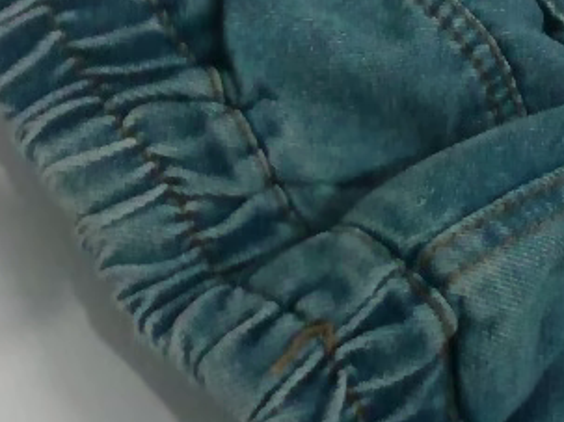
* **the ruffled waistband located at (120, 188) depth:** 26 cm.
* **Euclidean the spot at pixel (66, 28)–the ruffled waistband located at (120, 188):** 4 cm.
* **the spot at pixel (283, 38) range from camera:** 28 cm.
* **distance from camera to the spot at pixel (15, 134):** 26 cm.
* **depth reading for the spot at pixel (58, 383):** 26 cm.
